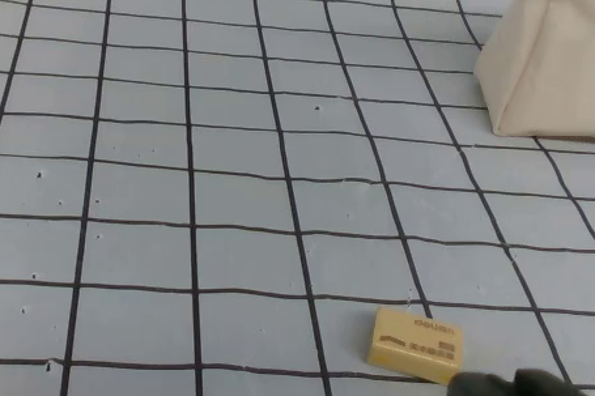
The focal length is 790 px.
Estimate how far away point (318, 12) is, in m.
0.52
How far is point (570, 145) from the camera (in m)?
0.43
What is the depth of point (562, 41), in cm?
39.2
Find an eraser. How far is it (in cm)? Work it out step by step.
Position in the image: (413, 344)
Edge pixels: (375, 334), (460, 358)
Span in the image = sqrt((460 - 375)^2 + (358 - 334)^2) = 88 px
Actual span ≈ 3.2 cm
Depth = focal length * actual span / span in the image = 790 * 3.2 / 88 = 28.7 cm
